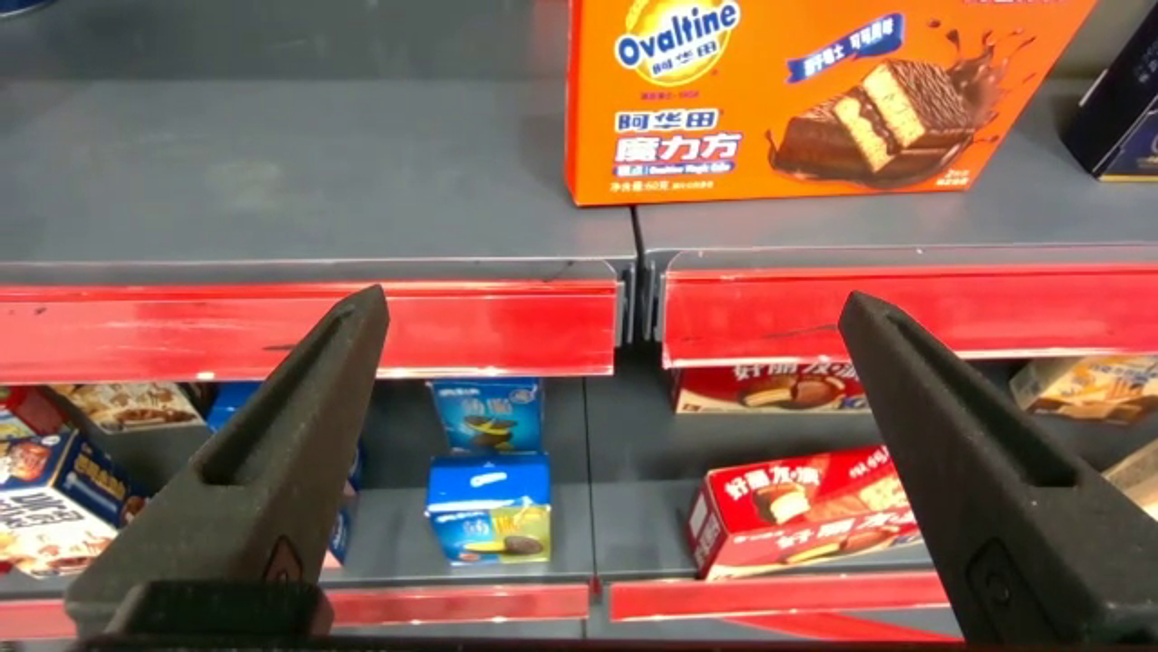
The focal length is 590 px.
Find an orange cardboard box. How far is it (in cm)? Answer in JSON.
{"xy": [797, 91], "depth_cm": 21.2}
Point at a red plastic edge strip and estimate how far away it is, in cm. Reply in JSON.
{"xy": [489, 326], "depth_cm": 23.5}
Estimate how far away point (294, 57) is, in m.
0.325
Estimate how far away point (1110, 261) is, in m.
0.234
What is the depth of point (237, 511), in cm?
7.3
